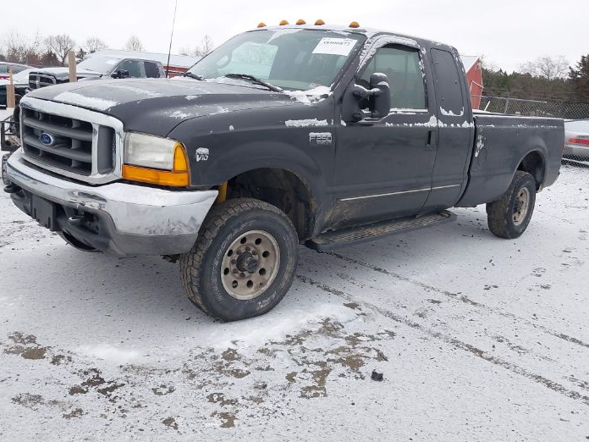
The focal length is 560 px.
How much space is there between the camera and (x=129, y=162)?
10.4 feet

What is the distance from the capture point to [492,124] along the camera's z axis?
5.58 m

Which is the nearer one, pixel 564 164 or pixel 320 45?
pixel 320 45

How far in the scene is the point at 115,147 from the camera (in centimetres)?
318

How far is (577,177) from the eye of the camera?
487 inches

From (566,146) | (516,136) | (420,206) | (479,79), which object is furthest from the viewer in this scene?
(479,79)

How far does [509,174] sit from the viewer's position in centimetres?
605

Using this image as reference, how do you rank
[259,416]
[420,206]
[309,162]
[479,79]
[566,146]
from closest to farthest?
[259,416] < [309,162] < [420,206] < [566,146] < [479,79]

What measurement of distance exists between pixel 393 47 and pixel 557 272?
2.73 meters

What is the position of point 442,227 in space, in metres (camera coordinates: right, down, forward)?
(1.82, 0.08, 6.91)

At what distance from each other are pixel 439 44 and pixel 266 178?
96.8 inches

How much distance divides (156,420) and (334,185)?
81.2 inches

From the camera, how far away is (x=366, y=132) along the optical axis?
13.6 ft

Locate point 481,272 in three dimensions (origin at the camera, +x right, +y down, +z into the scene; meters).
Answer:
(1.76, 0.48, 5.25)

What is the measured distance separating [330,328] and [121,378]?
1391mm

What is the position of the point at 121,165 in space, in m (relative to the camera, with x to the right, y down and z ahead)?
(-0.98, -0.32, 3.17)

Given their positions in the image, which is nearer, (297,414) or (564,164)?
(297,414)

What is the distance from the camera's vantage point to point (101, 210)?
3.13 meters

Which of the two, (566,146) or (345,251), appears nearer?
(345,251)

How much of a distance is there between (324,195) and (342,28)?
1515 millimetres

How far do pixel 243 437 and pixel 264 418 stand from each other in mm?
176

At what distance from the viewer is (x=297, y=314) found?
12.8ft

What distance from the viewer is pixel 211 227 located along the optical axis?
3.42 m
